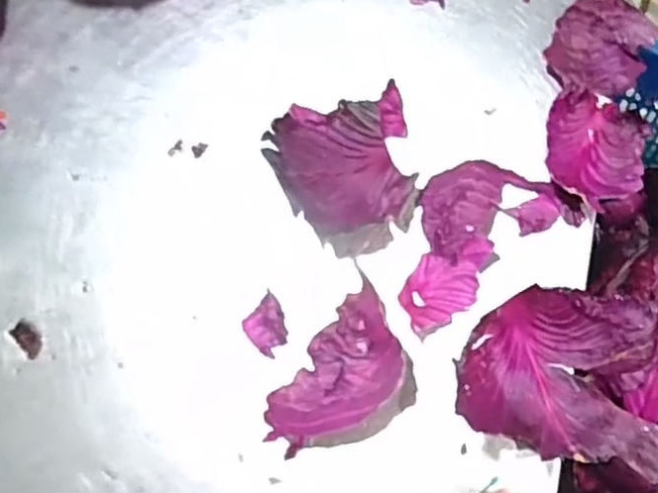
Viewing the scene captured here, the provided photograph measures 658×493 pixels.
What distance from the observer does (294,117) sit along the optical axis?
0.600 metres

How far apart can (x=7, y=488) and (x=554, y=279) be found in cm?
42.8

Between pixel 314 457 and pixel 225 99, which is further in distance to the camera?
pixel 225 99

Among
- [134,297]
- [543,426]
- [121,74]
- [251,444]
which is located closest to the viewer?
[543,426]

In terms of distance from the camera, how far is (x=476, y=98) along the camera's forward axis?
588mm

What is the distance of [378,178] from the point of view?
57.9cm

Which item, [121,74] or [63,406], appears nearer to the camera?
[63,406]

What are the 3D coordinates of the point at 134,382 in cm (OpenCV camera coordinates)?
(-13.9, 10.3, 58.0)

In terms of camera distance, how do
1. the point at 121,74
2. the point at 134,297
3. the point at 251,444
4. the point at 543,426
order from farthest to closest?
the point at 121,74
the point at 134,297
the point at 251,444
the point at 543,426

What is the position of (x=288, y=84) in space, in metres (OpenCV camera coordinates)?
(-0.029, -0.136, 0.625)

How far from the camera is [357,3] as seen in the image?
2.070ft

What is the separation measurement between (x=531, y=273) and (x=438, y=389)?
0.116m

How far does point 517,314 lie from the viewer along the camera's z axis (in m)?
0.500

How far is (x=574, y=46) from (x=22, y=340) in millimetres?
498

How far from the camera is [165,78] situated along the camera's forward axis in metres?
0.653

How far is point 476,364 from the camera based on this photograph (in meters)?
0.504

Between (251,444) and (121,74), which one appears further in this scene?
(121,74)

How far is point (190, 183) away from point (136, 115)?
0.261 feet

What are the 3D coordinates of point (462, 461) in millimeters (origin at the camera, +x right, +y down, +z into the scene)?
(98, 157, 506)

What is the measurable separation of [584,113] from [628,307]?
0.166m

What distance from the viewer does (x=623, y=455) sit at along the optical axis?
1.512 feet

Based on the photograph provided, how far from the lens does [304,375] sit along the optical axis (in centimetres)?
54.6

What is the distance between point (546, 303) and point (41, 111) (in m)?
0.446
